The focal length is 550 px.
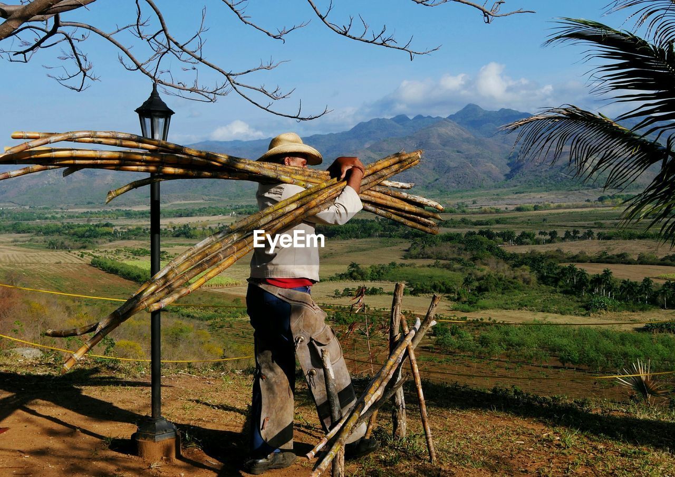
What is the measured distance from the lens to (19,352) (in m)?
7.22

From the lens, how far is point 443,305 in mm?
30391

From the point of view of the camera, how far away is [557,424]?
514 centimetres

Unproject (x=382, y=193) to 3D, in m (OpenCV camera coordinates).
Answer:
(0.32, -0.32, 3.93)

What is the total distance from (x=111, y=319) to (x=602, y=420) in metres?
4.95

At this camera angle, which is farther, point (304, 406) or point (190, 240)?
point (190, 240)

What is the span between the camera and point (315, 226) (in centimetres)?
351

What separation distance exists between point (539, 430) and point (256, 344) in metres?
2.89

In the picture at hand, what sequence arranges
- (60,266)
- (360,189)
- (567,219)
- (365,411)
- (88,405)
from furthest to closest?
(567,219), (60,266), (88,405), (360,189), (365,411)

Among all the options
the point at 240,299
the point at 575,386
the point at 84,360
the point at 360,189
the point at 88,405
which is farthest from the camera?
the point at 240,299

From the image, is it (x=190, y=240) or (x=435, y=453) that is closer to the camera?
(x=435, y=453)

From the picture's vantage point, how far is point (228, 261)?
287cm

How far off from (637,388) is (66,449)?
6297mm

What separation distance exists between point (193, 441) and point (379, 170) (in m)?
2.47

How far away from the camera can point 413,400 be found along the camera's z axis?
661cm

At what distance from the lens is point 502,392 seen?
23.3 ft

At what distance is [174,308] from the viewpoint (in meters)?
26.8

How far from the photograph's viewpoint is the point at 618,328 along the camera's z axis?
2391 cm

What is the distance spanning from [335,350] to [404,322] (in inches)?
38.4

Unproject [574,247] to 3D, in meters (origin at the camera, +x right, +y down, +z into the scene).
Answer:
(18.35, 0.71, 42.69)

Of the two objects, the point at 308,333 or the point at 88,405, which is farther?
the point at 88,405

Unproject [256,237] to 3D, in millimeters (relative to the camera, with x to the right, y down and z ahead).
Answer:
(-449, -4, 3041)

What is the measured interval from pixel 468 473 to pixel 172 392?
3.40 metres
